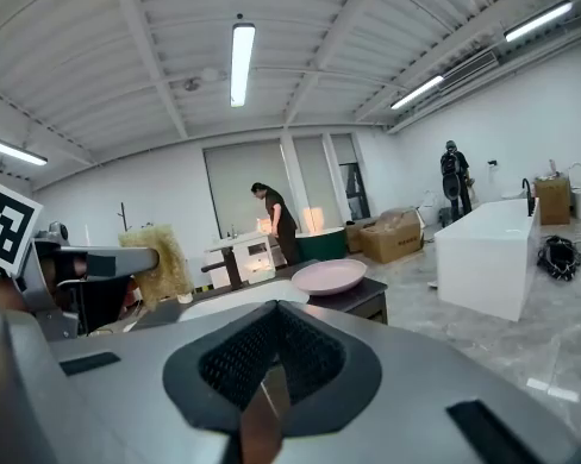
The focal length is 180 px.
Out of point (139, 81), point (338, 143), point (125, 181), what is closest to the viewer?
point (139, 81)

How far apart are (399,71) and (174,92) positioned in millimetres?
3579

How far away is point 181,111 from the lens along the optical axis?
2.129 metres

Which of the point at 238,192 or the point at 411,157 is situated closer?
the point at 238,192

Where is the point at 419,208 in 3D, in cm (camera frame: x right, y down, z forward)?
(310.1, -50.1, 381.9)

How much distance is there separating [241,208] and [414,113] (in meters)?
4.524

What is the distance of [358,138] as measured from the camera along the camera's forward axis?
393.1 cm

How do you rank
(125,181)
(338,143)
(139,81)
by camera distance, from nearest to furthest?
(139,81) < (125,181) < (338,143)

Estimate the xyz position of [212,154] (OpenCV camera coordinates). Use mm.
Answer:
(-1490, -1482, 3070)

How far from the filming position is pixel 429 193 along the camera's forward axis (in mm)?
3703

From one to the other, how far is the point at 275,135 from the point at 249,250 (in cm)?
236.5

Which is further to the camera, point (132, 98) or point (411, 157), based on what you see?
point (411, 157)

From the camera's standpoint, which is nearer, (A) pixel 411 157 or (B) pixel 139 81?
(B) pixel 139 81

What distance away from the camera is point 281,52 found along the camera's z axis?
5.223 ft

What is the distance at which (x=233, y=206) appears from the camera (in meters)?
3.224

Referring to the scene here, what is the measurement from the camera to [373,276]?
2172mm

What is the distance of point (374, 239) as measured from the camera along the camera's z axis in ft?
8.367

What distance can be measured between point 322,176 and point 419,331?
3314 mm

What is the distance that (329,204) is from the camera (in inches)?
149.95

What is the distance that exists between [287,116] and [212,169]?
1.761 metres

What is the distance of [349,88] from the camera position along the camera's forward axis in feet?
8.537

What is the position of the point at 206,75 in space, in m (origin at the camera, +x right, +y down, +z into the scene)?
(-0.865, -1.624, 1.364)

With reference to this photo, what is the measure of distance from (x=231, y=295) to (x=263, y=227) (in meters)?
2.700
